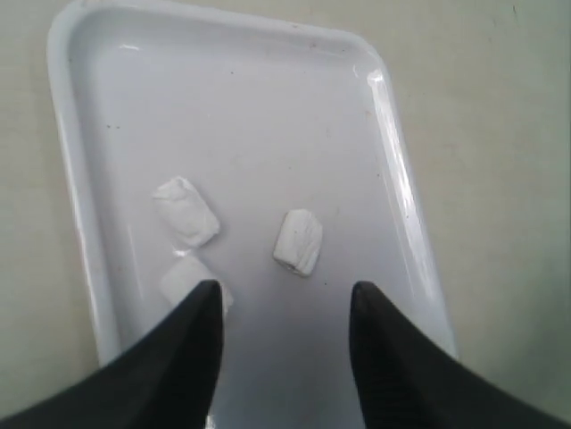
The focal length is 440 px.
Query: How far to the side of the end effector does the tray at (401, 187) lie (inches)? Use signs: + is right.
Result: 2.8
Query: What's the range from the camera to the tray at (401, 187) (inches)?
Result: 10.6
